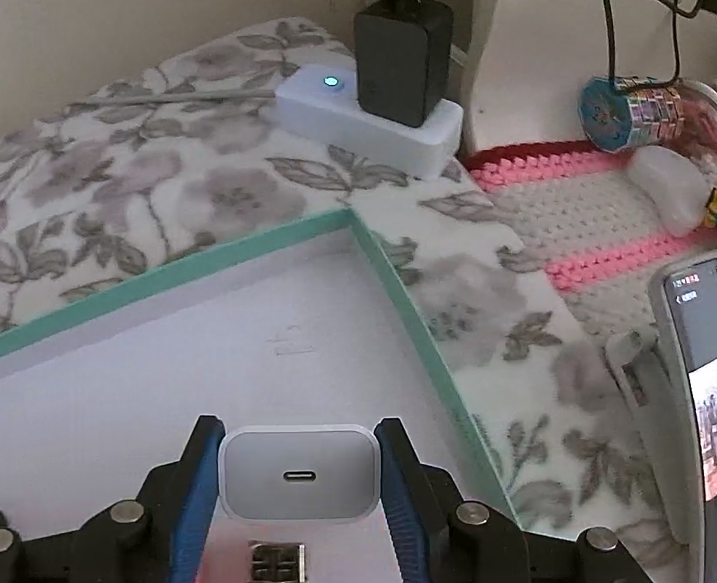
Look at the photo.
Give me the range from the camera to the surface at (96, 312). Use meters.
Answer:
0.188 m
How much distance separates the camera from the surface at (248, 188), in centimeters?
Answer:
25.7 cm
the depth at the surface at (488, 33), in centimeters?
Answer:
21.6 cm
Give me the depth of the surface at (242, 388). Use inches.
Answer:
7.4 in
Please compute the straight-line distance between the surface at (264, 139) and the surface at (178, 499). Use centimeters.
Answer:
25.1 cm
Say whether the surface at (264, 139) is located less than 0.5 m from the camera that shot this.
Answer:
yes
